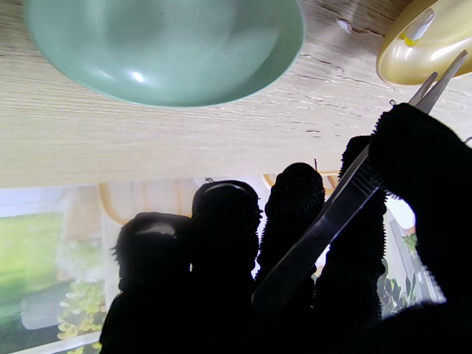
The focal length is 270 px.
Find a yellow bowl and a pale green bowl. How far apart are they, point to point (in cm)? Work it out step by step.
Yellow bowl: at (458, 40), depth ~ 15.6 cm
Pale green bowl: at (163, 49), depth ~ 12.4 cm
Difference in the image plane ~ 16.1 cm
Depth difference = 15.6 - 12.4 = 3.2 cm
Total distance = sqrt(difference in the image plane**2 + depth difference**2) = sqrt(16.1**2 + 3.2**2) = 16.4 cm
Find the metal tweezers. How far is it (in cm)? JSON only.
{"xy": [349, 192], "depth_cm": 9.0}
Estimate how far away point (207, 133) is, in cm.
25.8
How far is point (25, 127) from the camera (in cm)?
18.8
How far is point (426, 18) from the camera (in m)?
0.126
